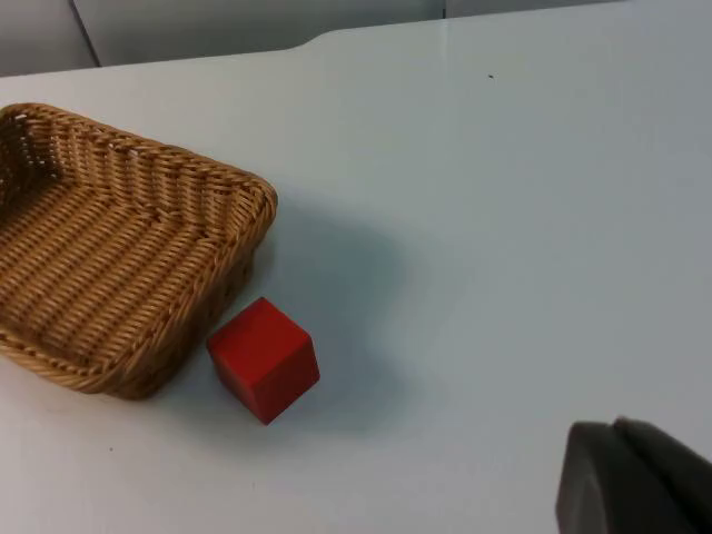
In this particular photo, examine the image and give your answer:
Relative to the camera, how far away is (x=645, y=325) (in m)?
0.464

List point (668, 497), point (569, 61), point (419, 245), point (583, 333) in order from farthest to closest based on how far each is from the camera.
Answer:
point (569, 61) > point (419, 245) > point (583, 333) > point (668, 497)

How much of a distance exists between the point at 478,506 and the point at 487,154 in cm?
31.7

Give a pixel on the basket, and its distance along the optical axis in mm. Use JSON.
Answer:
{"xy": [112, 268], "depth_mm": 537}

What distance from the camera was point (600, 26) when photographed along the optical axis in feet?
2.313

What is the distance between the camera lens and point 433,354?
1.519ft

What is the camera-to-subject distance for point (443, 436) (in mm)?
423

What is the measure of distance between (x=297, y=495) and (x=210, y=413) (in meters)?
0.084

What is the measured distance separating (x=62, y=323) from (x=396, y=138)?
32.1 centimetres

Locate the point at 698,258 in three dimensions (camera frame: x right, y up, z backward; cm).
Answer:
(25.0, 2.0, -49.8)

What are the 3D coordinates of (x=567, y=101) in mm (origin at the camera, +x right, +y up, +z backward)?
(196, 170, -630)

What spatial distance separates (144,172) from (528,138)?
0.329 m

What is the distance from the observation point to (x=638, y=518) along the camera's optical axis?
8.7 centimetres

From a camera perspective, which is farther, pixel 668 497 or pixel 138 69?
pixel 138 69

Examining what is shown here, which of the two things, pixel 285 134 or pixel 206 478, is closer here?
pixel 206 478

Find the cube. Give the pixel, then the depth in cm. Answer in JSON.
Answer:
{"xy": [264, 358], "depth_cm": 41.0}

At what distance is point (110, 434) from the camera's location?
0.445 meters

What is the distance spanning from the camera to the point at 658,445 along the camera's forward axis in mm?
108

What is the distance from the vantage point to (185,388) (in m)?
0.462
